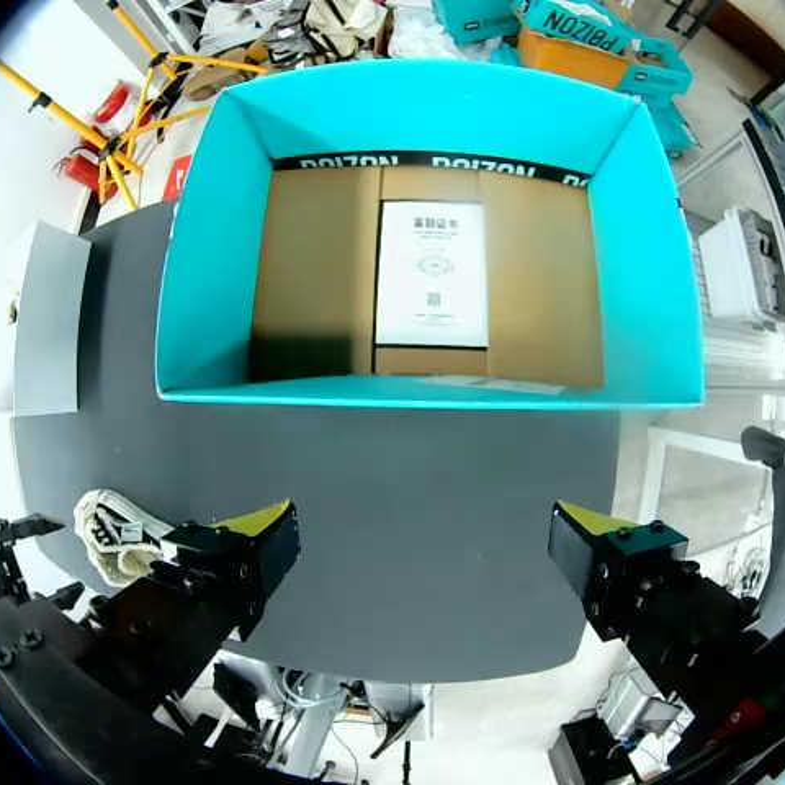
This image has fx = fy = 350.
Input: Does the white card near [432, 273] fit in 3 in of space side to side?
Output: Nope
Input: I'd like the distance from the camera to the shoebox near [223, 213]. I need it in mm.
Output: It's roughly 250 mm from the lens.
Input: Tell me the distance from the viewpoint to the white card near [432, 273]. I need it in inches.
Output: I'd say 13.7 in.
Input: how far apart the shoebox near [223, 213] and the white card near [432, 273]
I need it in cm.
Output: ~22.2 cm
